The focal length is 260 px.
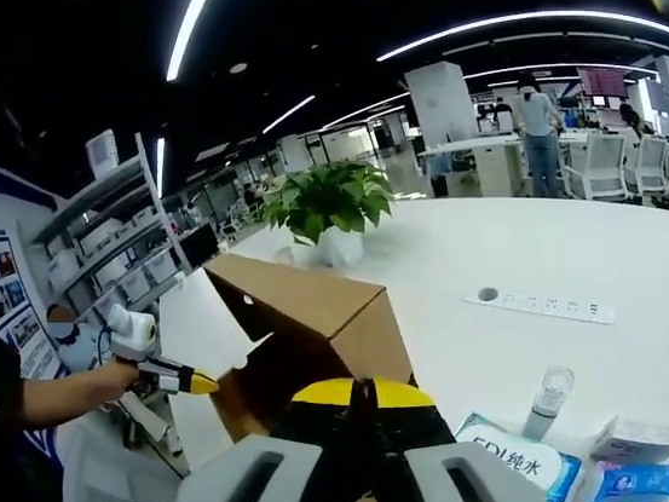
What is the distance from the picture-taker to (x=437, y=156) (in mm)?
3664

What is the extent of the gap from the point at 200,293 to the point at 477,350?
1.11m

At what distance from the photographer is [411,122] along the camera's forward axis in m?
5.20

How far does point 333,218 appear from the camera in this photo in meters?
0.64

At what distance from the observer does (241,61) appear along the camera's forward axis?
98.51 inches

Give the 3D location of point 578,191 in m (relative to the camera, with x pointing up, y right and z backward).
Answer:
(0.504, 1.909, -1.286)

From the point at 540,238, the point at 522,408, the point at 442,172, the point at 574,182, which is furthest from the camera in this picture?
the point at 442,172

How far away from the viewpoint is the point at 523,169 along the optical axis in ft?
8.22

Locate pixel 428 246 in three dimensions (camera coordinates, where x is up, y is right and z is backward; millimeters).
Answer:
(14, 263, -680)

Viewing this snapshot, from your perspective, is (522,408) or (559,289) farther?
(559,289)

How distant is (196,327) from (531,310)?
35.88 inches

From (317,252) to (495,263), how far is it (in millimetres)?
622

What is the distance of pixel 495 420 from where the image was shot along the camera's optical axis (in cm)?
20.8

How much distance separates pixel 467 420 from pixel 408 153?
588.7 centimetres

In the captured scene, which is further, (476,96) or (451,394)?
(476,96)

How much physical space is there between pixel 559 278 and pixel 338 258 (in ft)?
1.92

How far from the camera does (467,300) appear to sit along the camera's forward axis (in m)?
0.42

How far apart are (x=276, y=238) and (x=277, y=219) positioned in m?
0.69

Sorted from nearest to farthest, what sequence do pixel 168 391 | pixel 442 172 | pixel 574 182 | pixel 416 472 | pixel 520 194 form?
pixel 416 472, pixel 168 391, pixel 574 182, pixel 520 194, pixel 442 172

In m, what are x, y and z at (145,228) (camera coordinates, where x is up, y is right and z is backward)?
(0.217, -1.710, -1.834)

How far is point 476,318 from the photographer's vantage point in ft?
1.23

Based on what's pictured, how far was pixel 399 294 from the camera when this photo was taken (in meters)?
0.53

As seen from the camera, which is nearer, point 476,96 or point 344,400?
point 344,400
